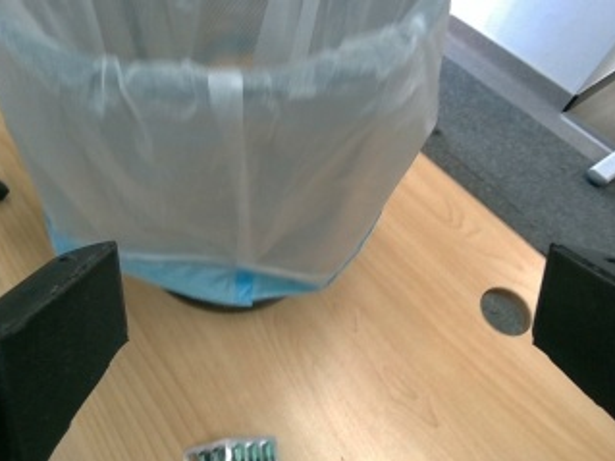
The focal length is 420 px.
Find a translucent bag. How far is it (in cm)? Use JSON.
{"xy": [218, 145], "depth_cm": 15.3}
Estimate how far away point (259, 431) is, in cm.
32.9
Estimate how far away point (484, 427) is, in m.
0.34
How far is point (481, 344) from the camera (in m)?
0.38
